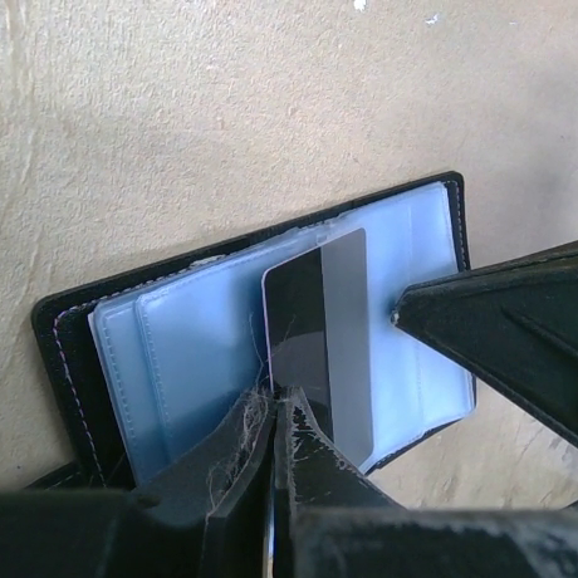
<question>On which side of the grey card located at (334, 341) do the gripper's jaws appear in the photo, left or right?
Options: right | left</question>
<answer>left</answer>
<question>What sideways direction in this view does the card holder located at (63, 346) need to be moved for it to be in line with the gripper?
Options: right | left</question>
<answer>right</answer>
